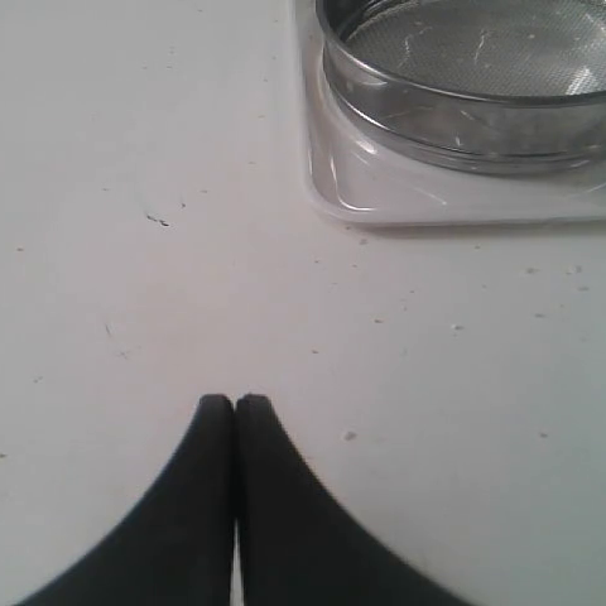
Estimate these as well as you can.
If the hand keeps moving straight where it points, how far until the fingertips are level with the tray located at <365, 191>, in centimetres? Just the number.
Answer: 21.3
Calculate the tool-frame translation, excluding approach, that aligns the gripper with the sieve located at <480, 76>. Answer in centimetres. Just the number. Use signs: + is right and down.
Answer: 15.2, -5.1
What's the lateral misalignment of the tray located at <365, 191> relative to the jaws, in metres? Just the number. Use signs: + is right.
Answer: 0.070
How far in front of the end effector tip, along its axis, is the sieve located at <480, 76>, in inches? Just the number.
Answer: 11.6
